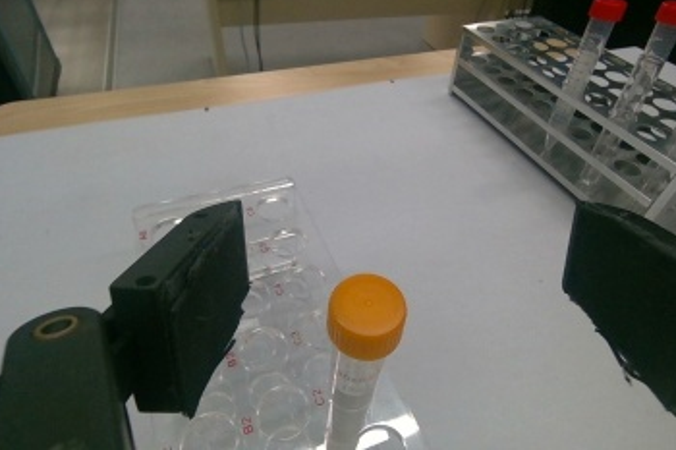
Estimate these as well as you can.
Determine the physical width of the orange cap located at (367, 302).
Roughly 0.019 m
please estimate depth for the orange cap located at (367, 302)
Roughly 0.111 m
